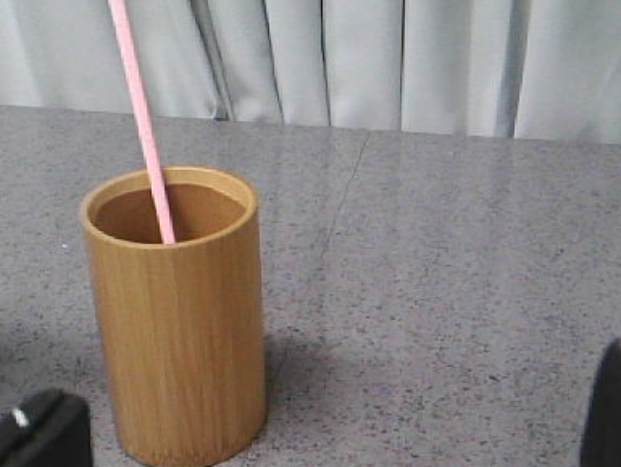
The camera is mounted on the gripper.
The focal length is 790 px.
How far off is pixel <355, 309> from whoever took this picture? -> 52.0 centimetres.
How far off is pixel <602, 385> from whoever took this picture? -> 11.0 centimetres.
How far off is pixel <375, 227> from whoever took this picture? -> 61.6 centimetres.
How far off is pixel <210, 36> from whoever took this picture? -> 77.2 centimetres.
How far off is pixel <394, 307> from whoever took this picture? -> 52.1 centimetres.
